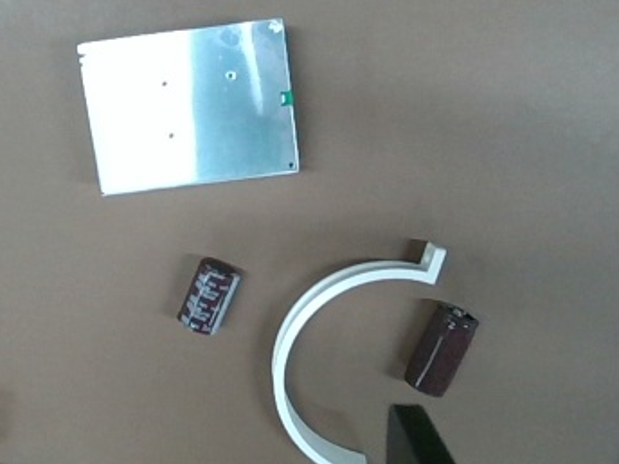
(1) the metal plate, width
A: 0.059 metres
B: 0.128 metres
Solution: B
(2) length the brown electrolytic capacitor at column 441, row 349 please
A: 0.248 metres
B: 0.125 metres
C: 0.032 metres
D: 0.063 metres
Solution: D
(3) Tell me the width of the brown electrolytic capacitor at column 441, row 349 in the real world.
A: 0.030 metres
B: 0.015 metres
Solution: A
